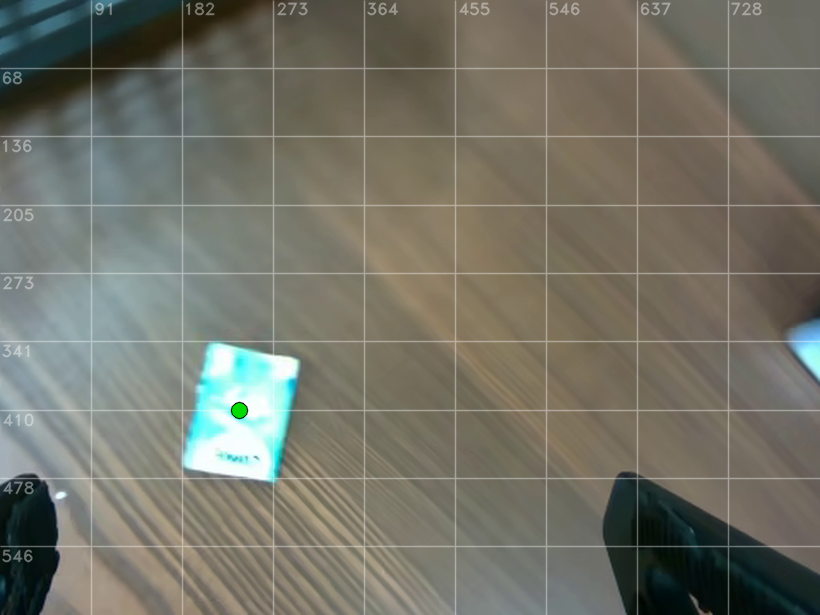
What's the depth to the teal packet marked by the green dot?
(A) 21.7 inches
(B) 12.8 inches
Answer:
(B)
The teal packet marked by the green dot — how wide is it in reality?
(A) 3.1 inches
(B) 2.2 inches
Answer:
(B)
